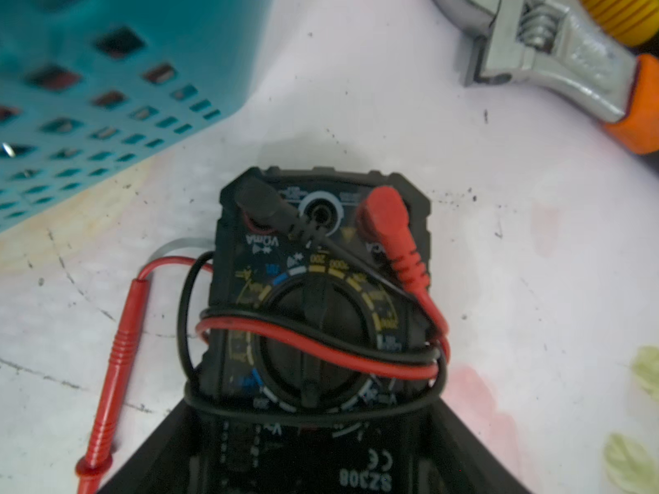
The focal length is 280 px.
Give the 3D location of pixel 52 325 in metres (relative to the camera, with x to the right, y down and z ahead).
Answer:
(-0.118, 0.031, 0.107)

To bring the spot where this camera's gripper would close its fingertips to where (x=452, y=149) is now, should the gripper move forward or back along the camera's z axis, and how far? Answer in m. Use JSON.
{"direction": "forward", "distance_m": 0.022}

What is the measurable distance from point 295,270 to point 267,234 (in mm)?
12

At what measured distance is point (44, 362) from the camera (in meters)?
0.11

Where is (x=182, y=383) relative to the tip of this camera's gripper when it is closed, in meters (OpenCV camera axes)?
(-0.054, 0.005, 0.018)

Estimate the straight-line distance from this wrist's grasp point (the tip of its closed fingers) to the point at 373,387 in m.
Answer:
0.04

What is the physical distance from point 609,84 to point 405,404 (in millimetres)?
131

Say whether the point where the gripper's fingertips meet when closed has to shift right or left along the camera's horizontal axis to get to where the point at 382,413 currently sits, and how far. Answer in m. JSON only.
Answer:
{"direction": "right", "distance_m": 0.021}

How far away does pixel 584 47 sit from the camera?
4.33 inches

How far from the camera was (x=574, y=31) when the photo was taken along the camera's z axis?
0.358 ft

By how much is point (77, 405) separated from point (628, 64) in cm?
25.1

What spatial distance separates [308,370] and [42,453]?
0.454ft

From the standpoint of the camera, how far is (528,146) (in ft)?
0.40

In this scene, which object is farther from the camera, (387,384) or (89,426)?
(89,426)

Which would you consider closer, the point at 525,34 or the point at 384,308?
the point at 384,308

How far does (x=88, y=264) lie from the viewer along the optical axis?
107 mm

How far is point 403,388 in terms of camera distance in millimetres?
71

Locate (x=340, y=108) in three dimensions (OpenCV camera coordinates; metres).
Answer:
(0.004, -0.053, 0.113)

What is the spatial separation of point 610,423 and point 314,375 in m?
0.14

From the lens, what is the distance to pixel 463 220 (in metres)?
0.12

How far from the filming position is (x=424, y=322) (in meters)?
0.08

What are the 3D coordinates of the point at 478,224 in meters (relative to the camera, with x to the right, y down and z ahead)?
(0.061, -0.009, 0.120)

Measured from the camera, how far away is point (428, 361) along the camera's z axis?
0.07m

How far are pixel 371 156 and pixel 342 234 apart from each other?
5.0cm

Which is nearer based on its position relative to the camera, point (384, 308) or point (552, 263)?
point (384, 308)
